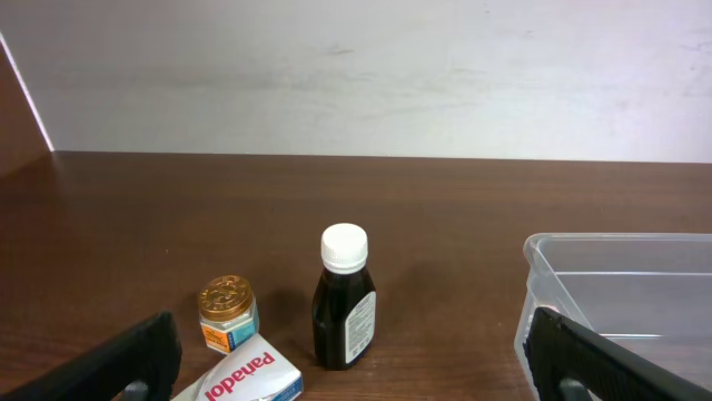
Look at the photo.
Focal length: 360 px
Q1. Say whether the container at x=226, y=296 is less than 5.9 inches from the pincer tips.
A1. no

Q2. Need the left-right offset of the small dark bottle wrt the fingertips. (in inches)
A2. left by 0.3

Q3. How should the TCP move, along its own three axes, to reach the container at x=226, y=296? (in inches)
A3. left by 3.8, down by 4.2, forward by 5.3

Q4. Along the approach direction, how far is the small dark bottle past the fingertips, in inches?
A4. 4.5

